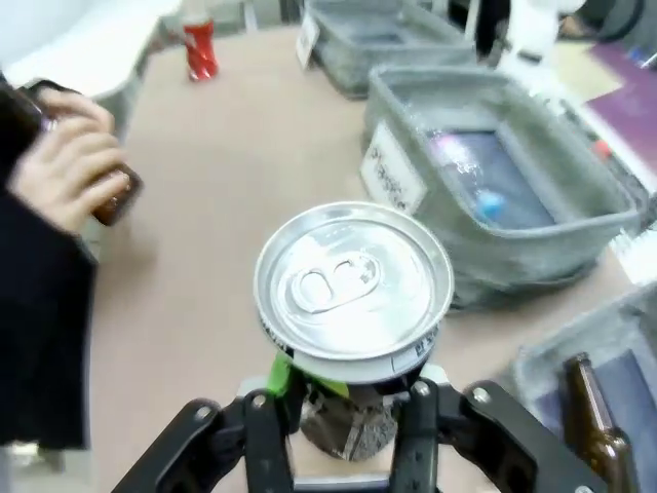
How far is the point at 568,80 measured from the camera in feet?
2.489

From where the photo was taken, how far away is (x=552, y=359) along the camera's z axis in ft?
0.904

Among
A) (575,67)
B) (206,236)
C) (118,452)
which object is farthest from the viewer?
(575,67)

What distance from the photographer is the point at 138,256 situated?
370 mm

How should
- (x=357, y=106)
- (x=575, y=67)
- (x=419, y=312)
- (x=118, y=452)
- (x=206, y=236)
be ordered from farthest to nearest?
(x=575, y=67) > (x=357, y=106) > (x=206, y=236) > (x=118, y=452) > (x=419, y=312)

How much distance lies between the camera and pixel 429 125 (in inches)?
17.92

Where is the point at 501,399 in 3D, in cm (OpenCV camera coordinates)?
(5.0, 4.3, 9.5)

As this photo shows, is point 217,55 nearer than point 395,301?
No

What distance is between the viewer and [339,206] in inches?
4.73

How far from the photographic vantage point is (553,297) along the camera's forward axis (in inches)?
13.22

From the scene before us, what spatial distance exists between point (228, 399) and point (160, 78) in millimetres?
602

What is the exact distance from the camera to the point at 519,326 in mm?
319

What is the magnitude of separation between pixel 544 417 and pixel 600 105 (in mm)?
824

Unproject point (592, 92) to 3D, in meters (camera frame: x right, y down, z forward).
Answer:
(0.673, -0.406, 0.718)

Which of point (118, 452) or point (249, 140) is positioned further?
point (249, 140)

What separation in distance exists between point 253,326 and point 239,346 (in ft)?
0.074

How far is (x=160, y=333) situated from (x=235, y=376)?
3.40 inches

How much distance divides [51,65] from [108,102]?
0.429 meters

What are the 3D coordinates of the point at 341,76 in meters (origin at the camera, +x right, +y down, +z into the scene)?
(0.019, -0.265, 0.520)

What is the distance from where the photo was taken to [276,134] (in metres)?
0.484

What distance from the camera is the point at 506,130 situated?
45.9cm

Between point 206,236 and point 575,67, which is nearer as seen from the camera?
point 206,236

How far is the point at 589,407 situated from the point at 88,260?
51.1 centimetres
